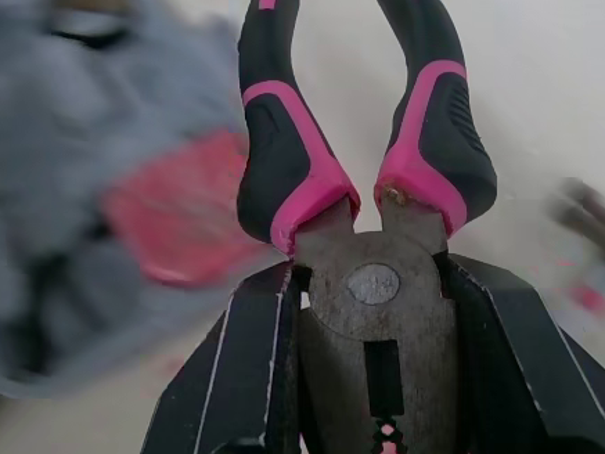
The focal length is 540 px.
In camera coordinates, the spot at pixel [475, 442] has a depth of 7.2 centimeters.
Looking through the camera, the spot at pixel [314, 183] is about 9.3 centimeters away.
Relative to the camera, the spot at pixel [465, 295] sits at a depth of 7.8 centimeters.
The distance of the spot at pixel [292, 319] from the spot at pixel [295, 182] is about 2.6 centimeters.
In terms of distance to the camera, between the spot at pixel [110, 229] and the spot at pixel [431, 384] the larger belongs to the spot at pixel [110, 229].
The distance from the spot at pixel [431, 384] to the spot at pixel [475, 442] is 1.0 centimeters.
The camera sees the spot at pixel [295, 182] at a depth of 9.3 centimeters.
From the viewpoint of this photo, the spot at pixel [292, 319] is 7.7 centimeters away.
